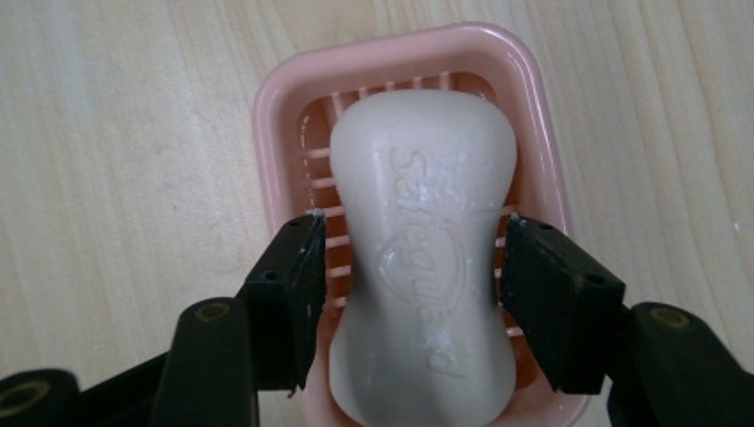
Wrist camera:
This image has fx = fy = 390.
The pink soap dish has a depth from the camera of 11.3 cm.
